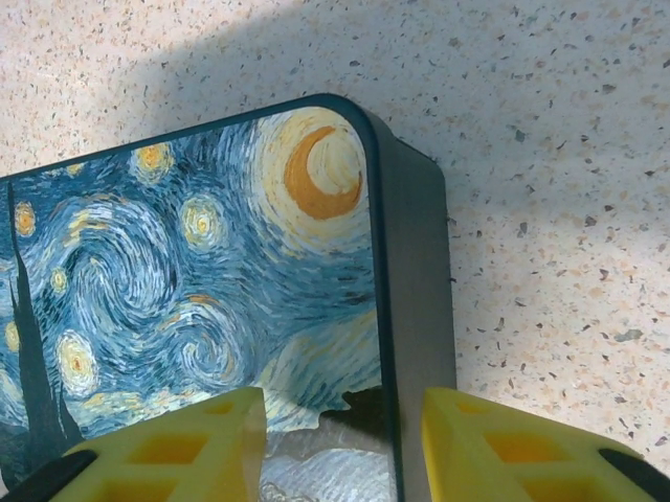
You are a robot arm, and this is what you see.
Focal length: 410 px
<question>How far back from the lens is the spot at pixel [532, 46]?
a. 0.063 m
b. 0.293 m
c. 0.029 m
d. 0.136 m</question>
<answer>d.</answer>
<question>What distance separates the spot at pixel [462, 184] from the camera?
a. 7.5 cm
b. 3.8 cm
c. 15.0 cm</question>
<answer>c.</answer>
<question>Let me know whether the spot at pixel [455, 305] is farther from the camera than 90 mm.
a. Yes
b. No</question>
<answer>a.</answer>
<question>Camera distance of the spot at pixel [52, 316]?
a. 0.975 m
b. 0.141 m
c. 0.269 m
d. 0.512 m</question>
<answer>b.</answer>
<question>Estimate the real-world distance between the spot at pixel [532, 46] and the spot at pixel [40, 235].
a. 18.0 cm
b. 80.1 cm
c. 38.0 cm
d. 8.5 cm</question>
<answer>a.</answer>
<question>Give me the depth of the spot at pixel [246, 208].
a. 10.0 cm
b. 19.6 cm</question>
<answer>a.</answer>
